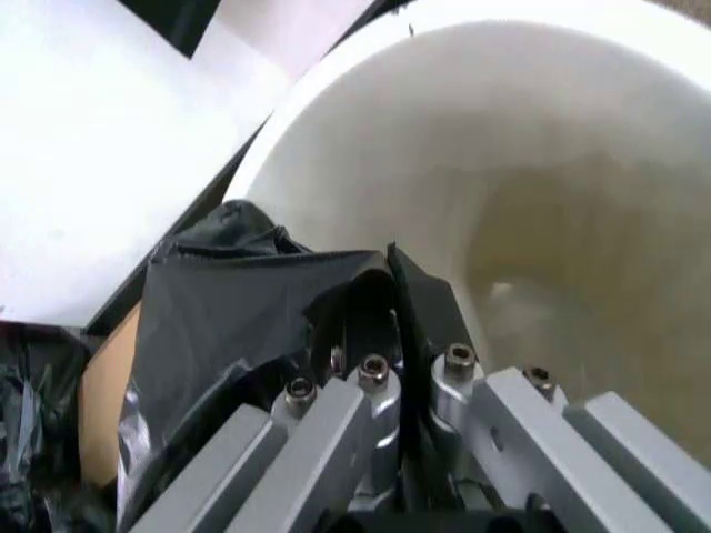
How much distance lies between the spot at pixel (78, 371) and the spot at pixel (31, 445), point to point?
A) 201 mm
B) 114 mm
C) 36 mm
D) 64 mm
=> B)
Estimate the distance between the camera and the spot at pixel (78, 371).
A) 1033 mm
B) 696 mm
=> B)
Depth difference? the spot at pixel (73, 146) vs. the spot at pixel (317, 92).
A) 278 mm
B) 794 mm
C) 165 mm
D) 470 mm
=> A)
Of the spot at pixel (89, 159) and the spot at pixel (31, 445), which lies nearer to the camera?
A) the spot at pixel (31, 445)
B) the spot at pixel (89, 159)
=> B)
